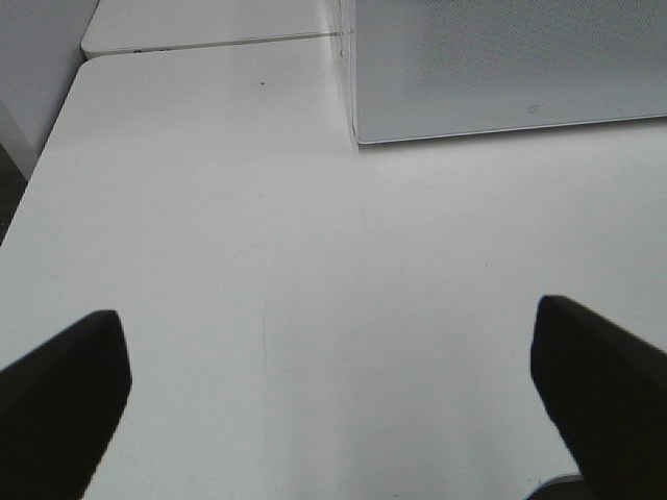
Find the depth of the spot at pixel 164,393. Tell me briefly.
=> The camera is 14.8 inches from the spot at pixel 164,393.
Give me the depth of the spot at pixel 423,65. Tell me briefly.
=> Looks like 18.2 inches.
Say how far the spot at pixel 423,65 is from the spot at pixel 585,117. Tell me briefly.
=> The distance is about 7.3 inches.
